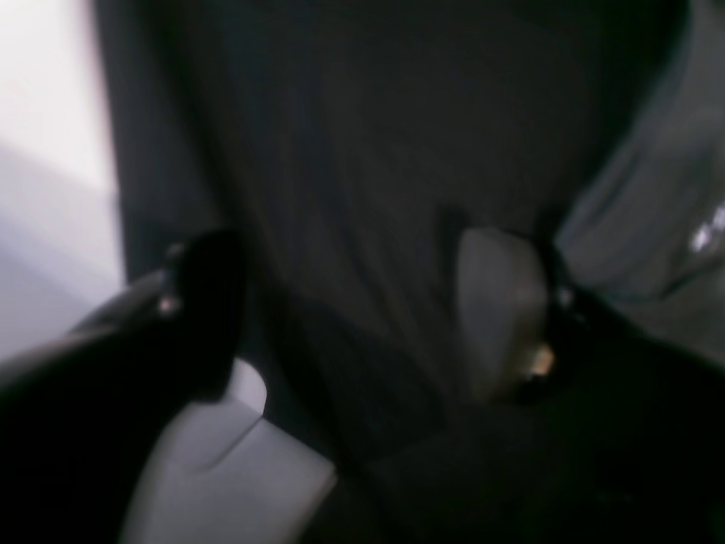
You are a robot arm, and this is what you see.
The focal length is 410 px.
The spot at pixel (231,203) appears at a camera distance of 0.329 m.
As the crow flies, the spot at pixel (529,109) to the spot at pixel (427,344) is 0.175 m.
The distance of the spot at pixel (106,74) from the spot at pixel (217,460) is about 0.359 m.
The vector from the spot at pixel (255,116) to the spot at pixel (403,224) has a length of 0.124 m.
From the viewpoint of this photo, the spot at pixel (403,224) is 0.270 m away.
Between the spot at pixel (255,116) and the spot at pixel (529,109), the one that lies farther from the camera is the spot at pixel (255,116).
